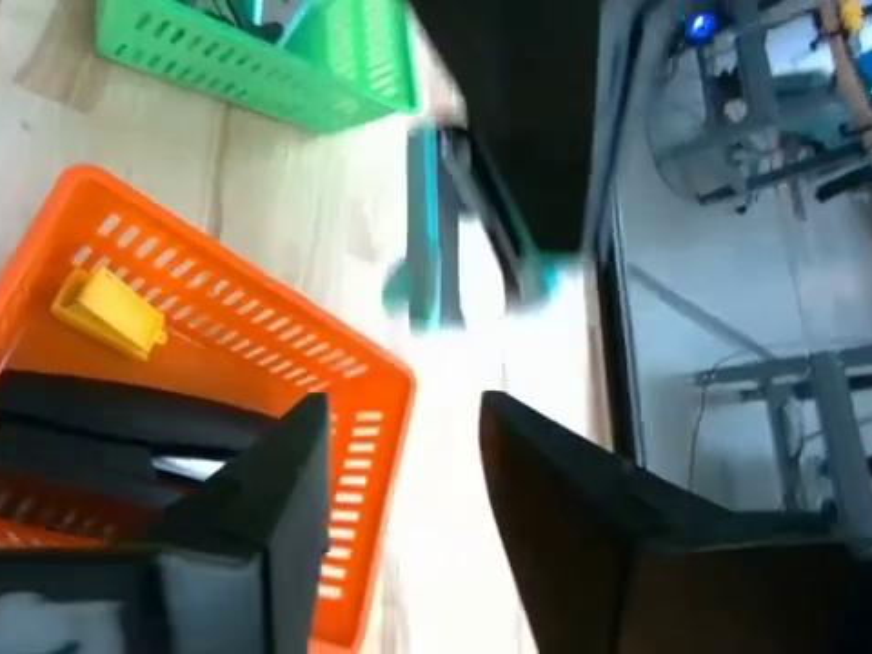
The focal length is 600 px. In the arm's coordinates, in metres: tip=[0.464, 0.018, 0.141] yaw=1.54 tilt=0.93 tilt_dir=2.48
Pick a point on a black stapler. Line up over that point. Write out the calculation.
Black stapler: at (95, 445)
Spot straight below the gripper: (176, 474)
Gap right in the picture: about -0.027 m
Gap up in the picture: about 0.007 m
Picture right, in the arm's axes = (cos(yaw), sin(yaw)) = (cos(1.54), sin(1.54)) = (0.031, 1.000)
Picture up, in the arm's axes = (-sin(yaw), cos(yaw)) = (-1.000, 0.031)
Move = gap right * picture right + gap up * picture up = -0.027 * (0.031, 1.000) + 0.007 * (-1.000, 0.031) = (-0.008, -0.027) m
Target = tip + move = (0.464, 0.018) + (-0.008, -0.027) = (0.456, -0.009) m
Distance to move = sqrt((-0.008)^2 + (-0.027)^2) = 0.028 m
Lined up before moving (within 0.02 m)? 0.028 >= 0.02, so no
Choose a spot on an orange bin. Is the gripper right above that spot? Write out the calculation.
Orange bin: at (331, 366)
Spot straight below the gripper: (176, 474)
Gap right in the picture: about 0.063 m
Gap up in the picture: about 0.049 m
Picture right, in the arm's axes = (cos(yaw), sin(yaw)) = (cos(1.54), sin(1.54)) = (0.031, 1.000)
Picture up, in the arm's axes = (-sin(yaw), cos(yaw)) = (-1.000, 0.031)
Move = gap right * picture right + gap up * picture up = 0.063 * (0.031, 1.000) + 0.049 * (-1.000, 0.031) = (-0.047, 0.065) m
Target = tip + move = (0.464, 0.018) + (-0.047, 0.065) = (0.417, 0.083) m
Distance to move = sqrt((-0.047)^2 + 0.065^2) = 0.080 m
Lined up (within 0.02 m)? 0.080 >= 0.02, so no
